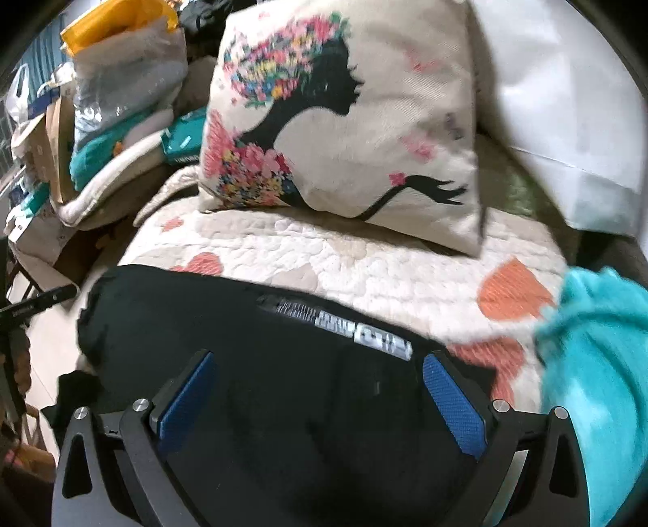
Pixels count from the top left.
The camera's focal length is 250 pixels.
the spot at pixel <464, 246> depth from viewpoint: 8.8 inches
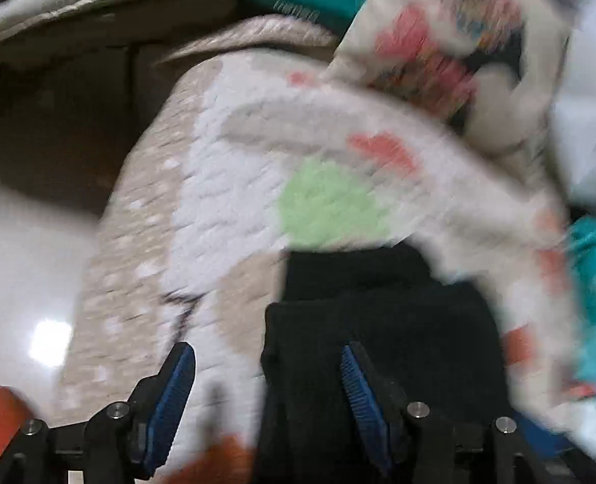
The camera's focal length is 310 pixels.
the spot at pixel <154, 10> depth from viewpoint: 10.3 inches
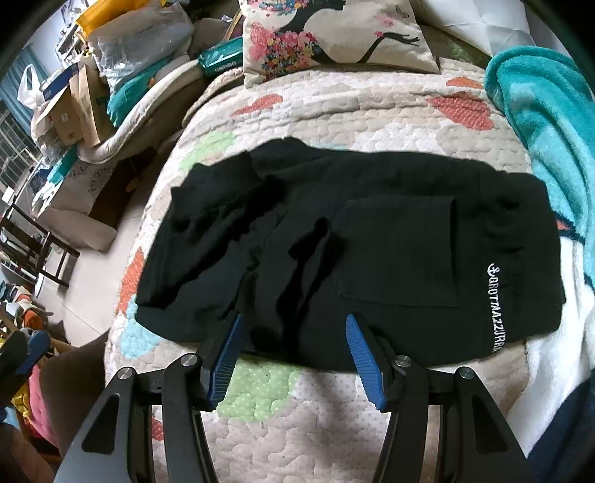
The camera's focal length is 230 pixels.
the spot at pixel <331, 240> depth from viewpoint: 6.3 inches
